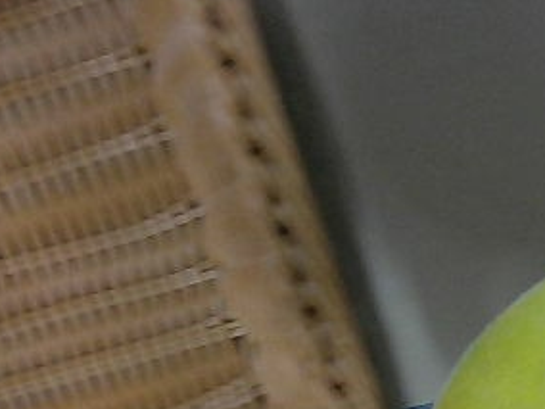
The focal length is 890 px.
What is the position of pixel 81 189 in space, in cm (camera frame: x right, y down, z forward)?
(-6.0, -0.5, 29.3)

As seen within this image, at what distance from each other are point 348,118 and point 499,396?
17.5 cm

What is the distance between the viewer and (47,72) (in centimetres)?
29.2

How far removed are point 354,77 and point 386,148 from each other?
0.025 meters

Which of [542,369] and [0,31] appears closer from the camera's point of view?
[542,369]

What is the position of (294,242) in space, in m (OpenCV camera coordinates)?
(0.006, 0.011, 0.253)

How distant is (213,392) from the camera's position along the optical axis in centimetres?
29.3

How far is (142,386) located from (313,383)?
0.065 m

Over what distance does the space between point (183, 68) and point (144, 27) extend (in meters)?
0.026

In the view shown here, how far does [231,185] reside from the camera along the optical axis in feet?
0.863

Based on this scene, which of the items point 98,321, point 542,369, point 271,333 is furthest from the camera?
point 98,321

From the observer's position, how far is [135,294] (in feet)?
0.965

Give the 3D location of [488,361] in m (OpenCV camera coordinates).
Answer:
(0.034, 0.025, 0.135)

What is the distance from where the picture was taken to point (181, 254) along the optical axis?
291 mm

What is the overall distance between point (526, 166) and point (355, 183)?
0.056 m

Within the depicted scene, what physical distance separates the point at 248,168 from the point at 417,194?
0.218 ft

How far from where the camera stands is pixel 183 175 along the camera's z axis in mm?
288

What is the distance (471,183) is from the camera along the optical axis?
28.6 centimetres

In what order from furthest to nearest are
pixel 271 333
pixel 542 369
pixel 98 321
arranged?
pixel 98 321, pixel 271 333, pixel 542 369

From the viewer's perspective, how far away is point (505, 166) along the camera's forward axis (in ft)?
0.929

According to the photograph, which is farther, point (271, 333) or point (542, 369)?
point (271, 333)

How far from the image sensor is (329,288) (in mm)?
254

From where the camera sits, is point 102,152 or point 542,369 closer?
point 542,369
